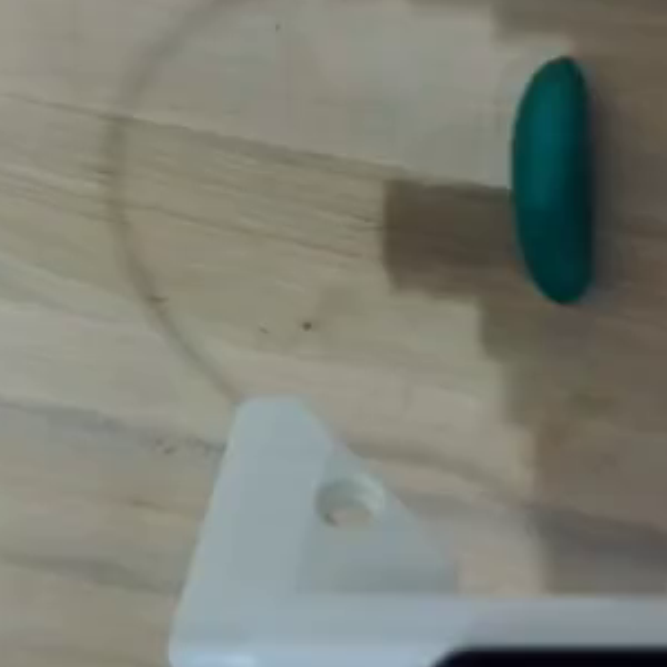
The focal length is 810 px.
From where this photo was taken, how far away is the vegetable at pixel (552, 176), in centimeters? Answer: Approximately 30.1 centimeters.
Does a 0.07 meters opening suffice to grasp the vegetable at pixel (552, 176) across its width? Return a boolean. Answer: True
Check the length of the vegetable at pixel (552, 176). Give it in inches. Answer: Approximately 3.5 inches.
